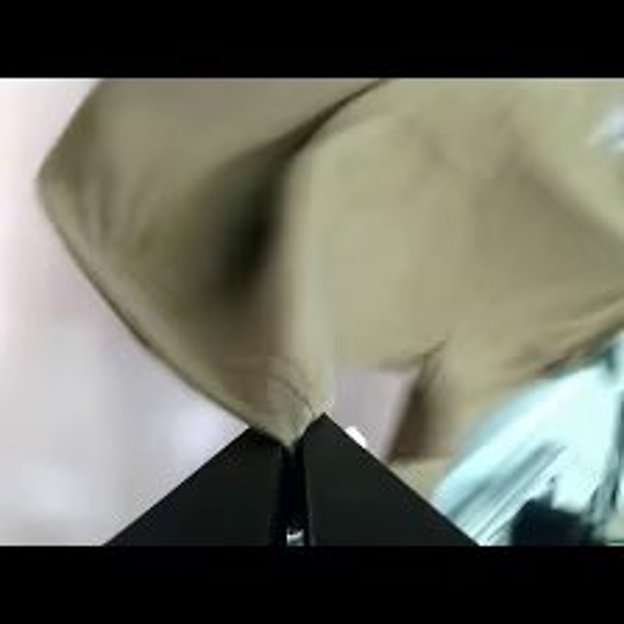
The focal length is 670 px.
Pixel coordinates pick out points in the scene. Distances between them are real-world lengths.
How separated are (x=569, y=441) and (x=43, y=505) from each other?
2.684ft

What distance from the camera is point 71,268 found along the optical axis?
0.983 feet

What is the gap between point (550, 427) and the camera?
890mm

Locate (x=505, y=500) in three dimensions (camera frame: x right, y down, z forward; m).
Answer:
(0.256, 0.211, 0.798)

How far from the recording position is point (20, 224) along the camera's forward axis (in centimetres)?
27.8

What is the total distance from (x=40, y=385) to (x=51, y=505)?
5.8 cm

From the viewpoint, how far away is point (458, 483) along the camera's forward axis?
70.7 centimetres

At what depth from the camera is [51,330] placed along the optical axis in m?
0.296

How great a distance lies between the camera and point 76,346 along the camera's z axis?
0.307 m

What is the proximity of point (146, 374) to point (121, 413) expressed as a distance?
0.076 ft

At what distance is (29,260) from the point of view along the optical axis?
283 mm

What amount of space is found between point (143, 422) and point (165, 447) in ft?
0.075

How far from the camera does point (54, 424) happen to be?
0.305 m

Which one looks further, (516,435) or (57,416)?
(516,435)

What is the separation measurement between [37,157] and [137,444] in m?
0.148

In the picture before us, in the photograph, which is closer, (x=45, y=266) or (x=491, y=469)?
(x=45, y=266)

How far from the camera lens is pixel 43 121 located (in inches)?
10.88

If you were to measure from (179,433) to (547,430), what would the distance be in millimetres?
661

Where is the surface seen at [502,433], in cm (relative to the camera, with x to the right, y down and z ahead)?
(24.7, 12.9, 78.0)

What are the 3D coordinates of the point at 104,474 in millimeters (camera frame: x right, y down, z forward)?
(-92, 75, 329)

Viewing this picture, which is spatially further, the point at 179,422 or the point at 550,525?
the point at 550,525
